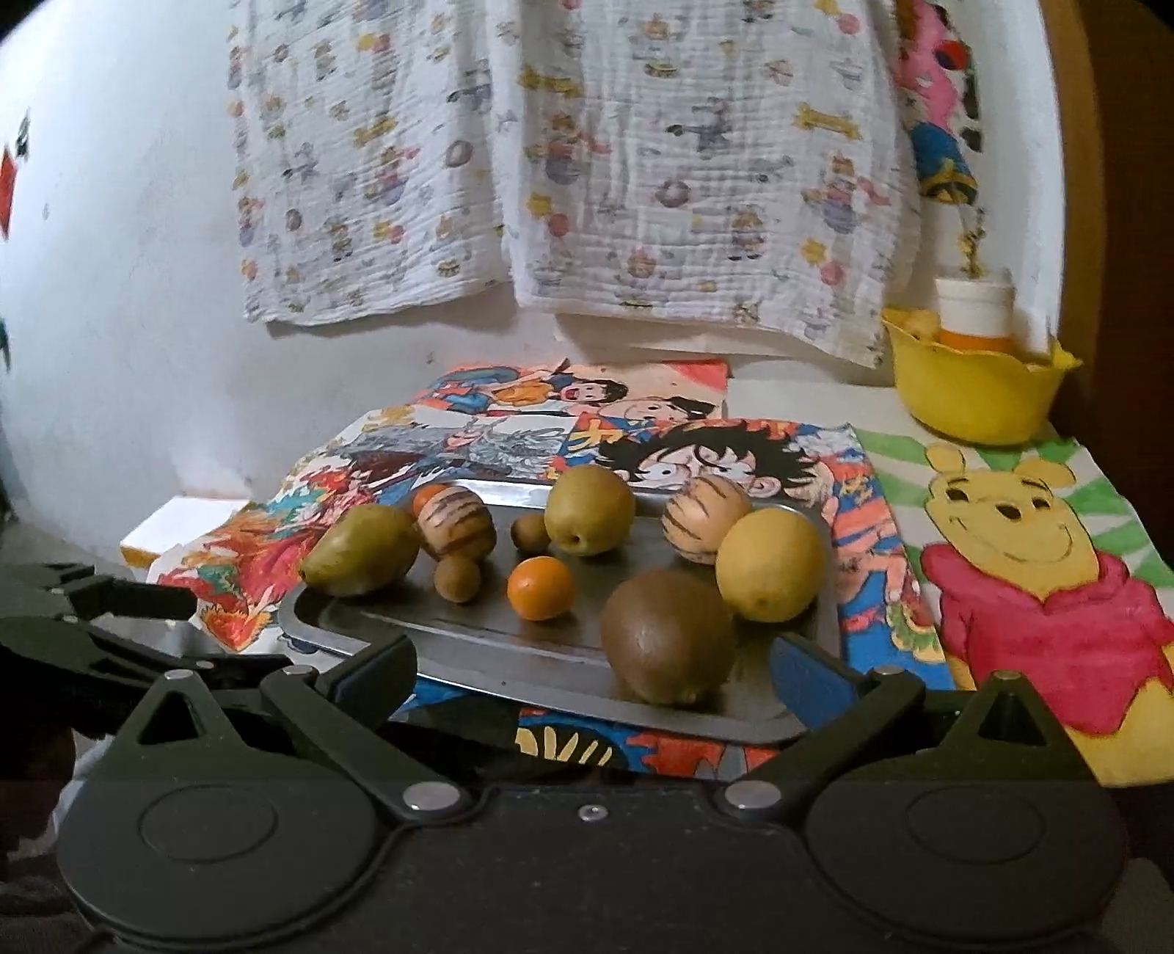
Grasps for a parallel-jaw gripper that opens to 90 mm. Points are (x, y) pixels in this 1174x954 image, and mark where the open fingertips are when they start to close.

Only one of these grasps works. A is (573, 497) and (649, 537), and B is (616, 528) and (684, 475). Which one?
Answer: A

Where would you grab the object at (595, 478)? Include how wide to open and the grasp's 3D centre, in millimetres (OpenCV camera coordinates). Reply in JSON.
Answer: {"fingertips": [[531, 533], [653, 520]], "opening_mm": 76, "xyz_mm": [-1, 13, 338]}

